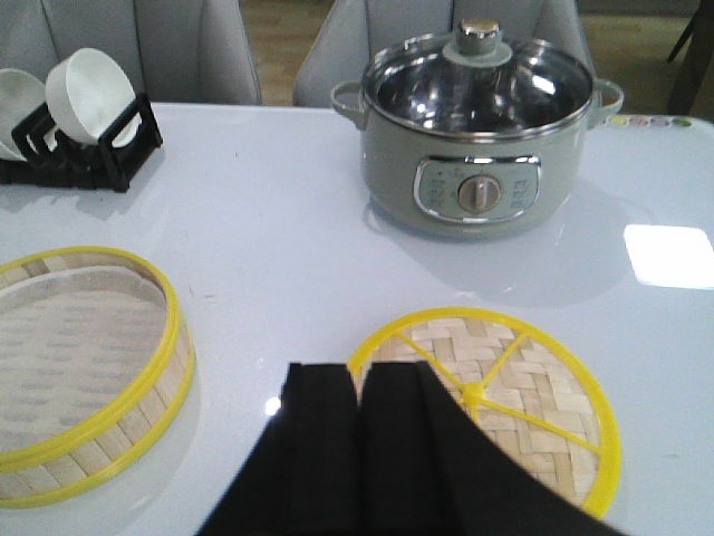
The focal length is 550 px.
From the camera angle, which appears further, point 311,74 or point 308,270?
point 311,74

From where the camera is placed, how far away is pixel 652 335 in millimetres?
505

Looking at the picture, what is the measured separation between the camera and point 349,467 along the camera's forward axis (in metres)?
0.081

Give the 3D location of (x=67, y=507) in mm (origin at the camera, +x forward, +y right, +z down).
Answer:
(409, -211, 186)

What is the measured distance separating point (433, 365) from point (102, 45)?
2.826 ft

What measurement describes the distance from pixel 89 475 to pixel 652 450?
425mm

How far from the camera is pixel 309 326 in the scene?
0.527 metres

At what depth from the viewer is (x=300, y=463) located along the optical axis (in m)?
0.081

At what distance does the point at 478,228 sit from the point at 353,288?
0.142 metres

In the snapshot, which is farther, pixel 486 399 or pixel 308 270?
pixel 308 270

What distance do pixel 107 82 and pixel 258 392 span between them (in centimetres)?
46.6

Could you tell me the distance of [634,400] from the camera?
45.9 centimetres

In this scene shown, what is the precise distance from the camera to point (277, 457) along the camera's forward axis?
0.270 ft

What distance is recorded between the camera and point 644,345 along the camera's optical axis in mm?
497

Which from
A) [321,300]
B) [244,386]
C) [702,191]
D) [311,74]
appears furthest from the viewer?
[311,74]

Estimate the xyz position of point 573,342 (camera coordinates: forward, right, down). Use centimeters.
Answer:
(50.4, 20.1, 7.9)

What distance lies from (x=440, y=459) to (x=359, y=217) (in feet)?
1.865

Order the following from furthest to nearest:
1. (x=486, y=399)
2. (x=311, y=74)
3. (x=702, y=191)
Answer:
(x=311, y=74)
(x=702, y=191)
(x=486, y=399)

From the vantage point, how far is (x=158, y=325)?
1.617 feet

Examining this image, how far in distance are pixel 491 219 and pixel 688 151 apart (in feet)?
1.166

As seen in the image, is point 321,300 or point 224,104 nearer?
point 321,300

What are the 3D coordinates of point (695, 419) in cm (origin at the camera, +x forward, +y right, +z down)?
(44.4, 27.4, 13.1)

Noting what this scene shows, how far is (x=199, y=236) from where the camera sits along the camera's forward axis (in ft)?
2.065
